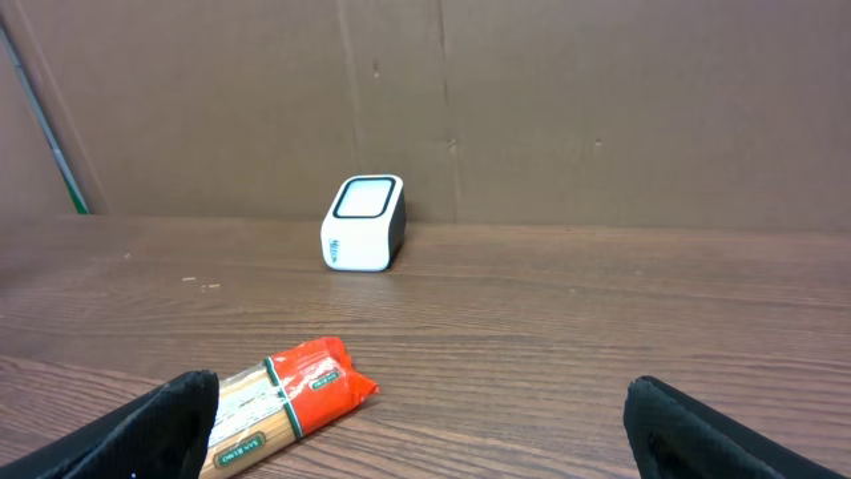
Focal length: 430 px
(1) How far forward along the tool axis does the small orange packet at pixel <302, 387> sit relative to the gripper's fingertips? A rough figure will do. Use a full sentence.
Solution: To be level with the small orange packet at pixel <302, 387>, the gripper must still advance 7 inches.
(2) How distant is the white barcode scanner at pixel <364, 221> from the gripper fingertips? A rough figure will do. Reply in plain English.
Solution: Distance from the fingertips to the white barcode scanner at pixel <364, 221>: 18 inches.
(3) How far must the arm move sideways so the gripper is aligned with the small orange packet at pixel <302, 387>? A rough figure will do. Use a full sentence.
Solution: The lateral move that lines the hand up with the small orange packet at pixel <302, 387> is 4 inches to the left.
